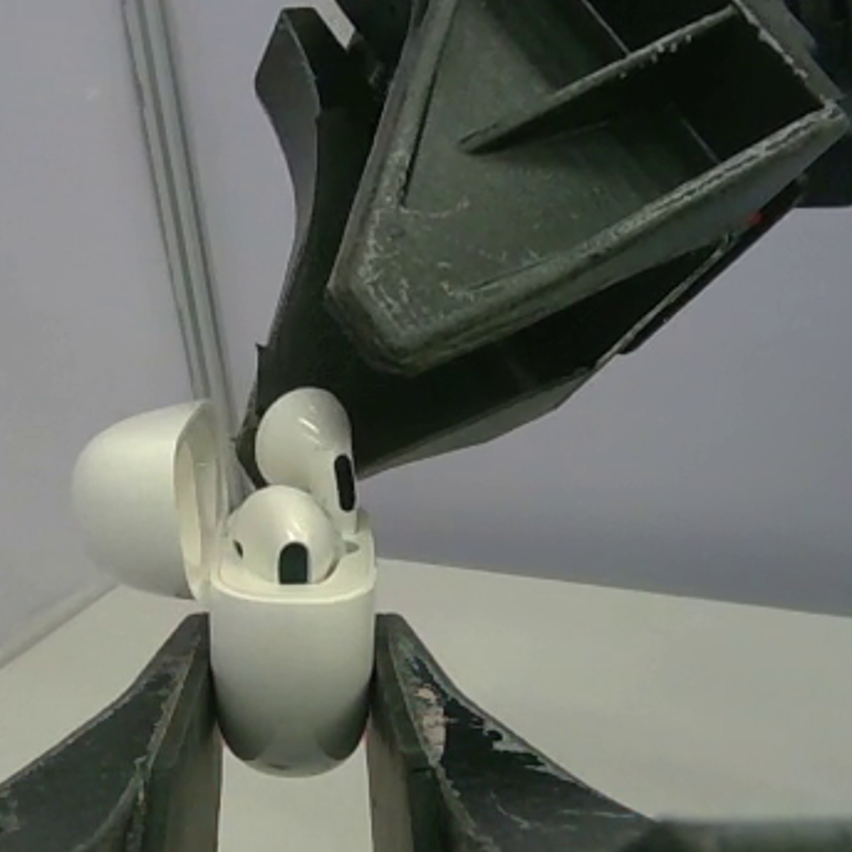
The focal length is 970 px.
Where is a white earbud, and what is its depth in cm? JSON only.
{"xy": [303, 437], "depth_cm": 12.7}
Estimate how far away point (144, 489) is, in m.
0.112
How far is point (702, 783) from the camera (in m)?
0.580
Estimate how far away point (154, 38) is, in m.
0.889
